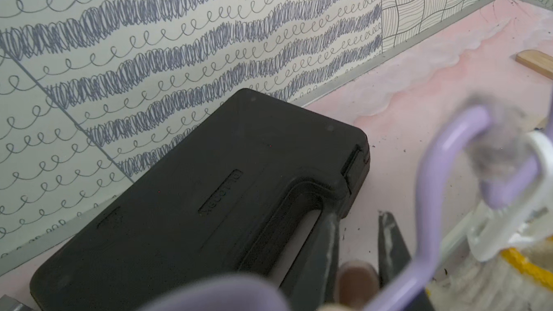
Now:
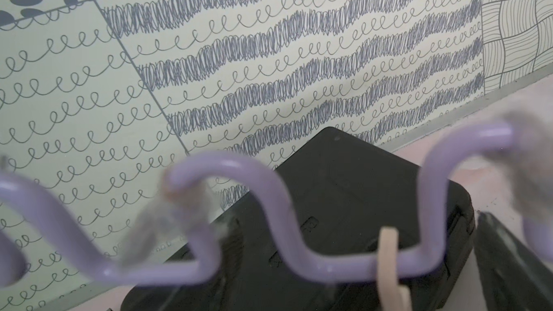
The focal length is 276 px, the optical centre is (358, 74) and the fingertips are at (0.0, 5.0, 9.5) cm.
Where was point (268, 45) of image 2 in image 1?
[171, 9]
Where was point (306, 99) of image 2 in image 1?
[218, 63]
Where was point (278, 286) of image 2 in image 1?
[209, 230]
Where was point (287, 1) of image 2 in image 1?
out of view
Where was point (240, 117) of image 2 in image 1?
[142, 84]
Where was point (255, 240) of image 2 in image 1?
[180, 198]
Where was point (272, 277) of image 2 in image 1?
[202, 223]
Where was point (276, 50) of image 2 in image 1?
[182, 14]
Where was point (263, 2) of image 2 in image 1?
out of view
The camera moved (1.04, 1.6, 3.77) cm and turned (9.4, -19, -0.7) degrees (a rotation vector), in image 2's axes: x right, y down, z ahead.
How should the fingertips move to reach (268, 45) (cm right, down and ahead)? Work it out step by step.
Same point in image 1: (171, 9)
Lens distortion: small
With the camera's turn undone = (171, 9) rotated by (-9.4, 19, 0.7) degrees = (286, 60)
Shift in x = 286 − 268 = 18 px
Pixels from centre = 286 − 358 = -72 px
Depth = (focal length × move right − pixels from centre × move ahead) / shift = (276 × 1.04 − (-72) × 3.77) / 18 = (287.04 − (-271.44)) / 18 = 558.48 / 18 = 31.0 cm
Right of the camera ≈ -10.1 cm
Down from the camera ≈ -3.0 cm
Offset = (right, down, depth) − fingertips = (-10.1, -3.0, 31.0) − (0.0, 5.0, 9.5) = (-10.1, -8.0, 21.5) cm
Between the fingers? no
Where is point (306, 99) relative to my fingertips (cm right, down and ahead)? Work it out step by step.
Same point in image 1: (218, 63)
Lens distortion: small
With the camera's turn undone = (218, 63) rotated by (-9.4, 19, 0.7) degrees = (319, 107)
Shift in x = 319 − 306 = 13 px
Pixels from centre = 319 − 358 = -39 px
Depth = (focal length × move right − pixels from centre × move ahead) / shift = (276 × 1.04 − (-39) × 3.77) / 13 = (287.04 − (-147.03)) / 13 = 434.07 / 13 = 33.4 cm
Right of the camera ≈ -6.3 cm
Down from the camera ≈ 2.8 cm
Offset = (right, down, depth) − fingertips = (-6.3, 2.8, 33.4) − (0.0, 5.0, 9.5) = (-6.3, -2.2, 23.9) cm
Between the fingers? no
